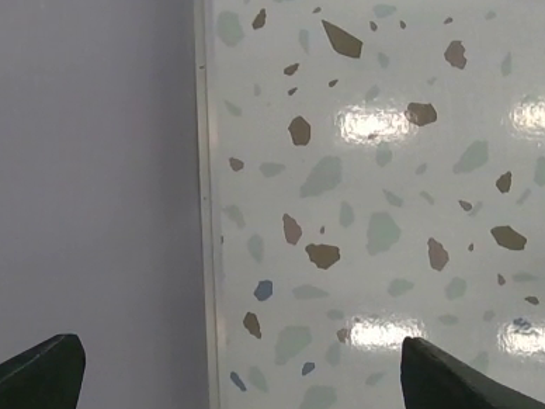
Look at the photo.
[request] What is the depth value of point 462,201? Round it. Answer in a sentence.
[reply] In camera coordinates, point 462,201 has a depth of 34 cm.
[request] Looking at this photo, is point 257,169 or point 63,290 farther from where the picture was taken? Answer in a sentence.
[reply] Depth comparison of point 257,169 and point 63,290: the farther is point 257,169.
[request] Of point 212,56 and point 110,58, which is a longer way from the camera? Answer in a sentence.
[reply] Between point 212,56 and point 110,58, the one lying at greater depth is point 212,56.
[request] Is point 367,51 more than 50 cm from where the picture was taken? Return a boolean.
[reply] False
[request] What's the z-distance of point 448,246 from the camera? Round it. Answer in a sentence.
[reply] The distance from the camera to point 448,246 is 34 cm.
